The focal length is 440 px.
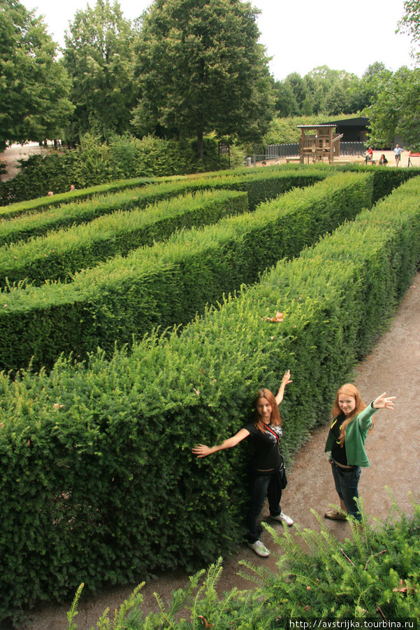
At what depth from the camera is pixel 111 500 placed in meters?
3.66

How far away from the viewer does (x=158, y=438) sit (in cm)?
366

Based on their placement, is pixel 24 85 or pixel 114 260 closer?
pixel 114 260

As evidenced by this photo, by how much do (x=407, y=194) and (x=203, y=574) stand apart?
41.8 feet

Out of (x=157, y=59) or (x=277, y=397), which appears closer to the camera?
(x=277, y=397)

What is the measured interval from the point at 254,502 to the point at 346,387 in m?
1.48

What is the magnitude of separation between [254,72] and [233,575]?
34.7m

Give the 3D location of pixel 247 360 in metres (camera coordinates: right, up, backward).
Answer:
(0.38, -0.46, -4.39)

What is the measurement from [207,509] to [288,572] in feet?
5.89

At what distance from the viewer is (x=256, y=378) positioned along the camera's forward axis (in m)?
4.27

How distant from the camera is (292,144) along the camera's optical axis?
169 ft

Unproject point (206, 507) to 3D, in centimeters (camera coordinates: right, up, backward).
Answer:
(-3, -180, -413)

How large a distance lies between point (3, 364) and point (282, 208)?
27.2 ft

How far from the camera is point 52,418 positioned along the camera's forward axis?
11.3ft

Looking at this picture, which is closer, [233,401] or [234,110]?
[233,401]

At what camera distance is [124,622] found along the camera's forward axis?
2.31 m

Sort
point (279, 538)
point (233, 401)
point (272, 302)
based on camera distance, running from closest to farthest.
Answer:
point (279, 538) < point (233, 401) < point (272, 302)

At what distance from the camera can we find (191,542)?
4.17m

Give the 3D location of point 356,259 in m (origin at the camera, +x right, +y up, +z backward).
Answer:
(2.51, 0.95, -7.56)

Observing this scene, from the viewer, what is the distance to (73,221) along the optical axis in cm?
1335

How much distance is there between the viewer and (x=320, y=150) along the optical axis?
33.0m

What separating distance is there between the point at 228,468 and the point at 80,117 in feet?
153

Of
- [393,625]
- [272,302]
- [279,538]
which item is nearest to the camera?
[393,625]
